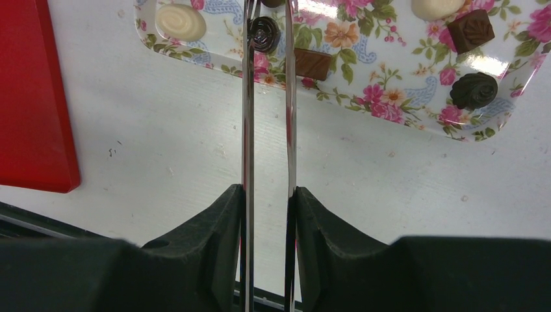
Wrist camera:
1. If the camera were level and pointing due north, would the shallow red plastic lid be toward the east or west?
west
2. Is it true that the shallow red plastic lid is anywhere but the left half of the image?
no
